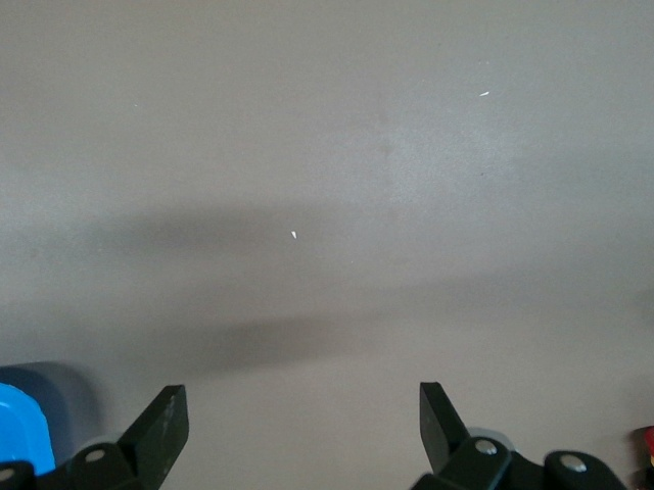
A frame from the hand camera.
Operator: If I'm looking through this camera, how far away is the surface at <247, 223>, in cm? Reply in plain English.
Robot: About 27.8cm.
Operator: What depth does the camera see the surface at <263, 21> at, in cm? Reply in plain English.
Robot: 26.3cm, roughly.
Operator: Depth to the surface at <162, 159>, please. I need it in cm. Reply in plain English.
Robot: Roughly 27.0cm.
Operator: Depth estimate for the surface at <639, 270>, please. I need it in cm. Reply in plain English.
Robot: It's roughly 30.0cm from the lens.
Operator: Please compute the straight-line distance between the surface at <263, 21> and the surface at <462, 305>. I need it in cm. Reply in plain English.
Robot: They're about 24.4cm apart.
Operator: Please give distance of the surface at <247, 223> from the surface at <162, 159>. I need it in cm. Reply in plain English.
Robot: I get 7.2cm.
